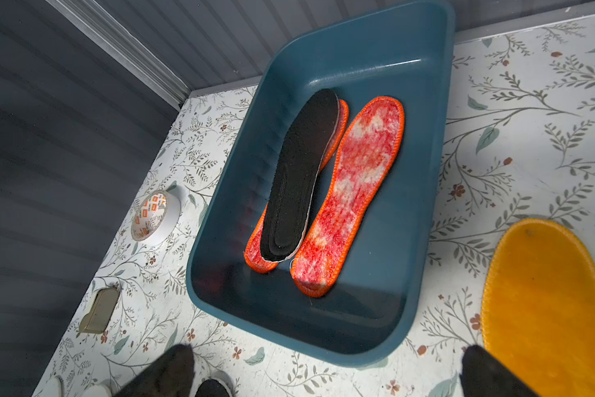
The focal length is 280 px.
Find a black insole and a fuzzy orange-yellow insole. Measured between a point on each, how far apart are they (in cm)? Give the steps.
Black insole: at (309, 133), depth ~ 37.0 cm
Fuzzy orange-yellow insole: at (547, 318), depth ~ 20.2 cm
Gap in the image plane ~ 25.0 cm
Depth gap = 37.0 - 20.2 = 16.8 cm
Total distance = sqrt(gap in the image plane**2 + depth gap**2) = sqrt(25.0**2 + 16.8**2) = 30.1 cm
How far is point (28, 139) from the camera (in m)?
0.492
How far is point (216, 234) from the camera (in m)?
0.328
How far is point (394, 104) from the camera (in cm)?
34.0
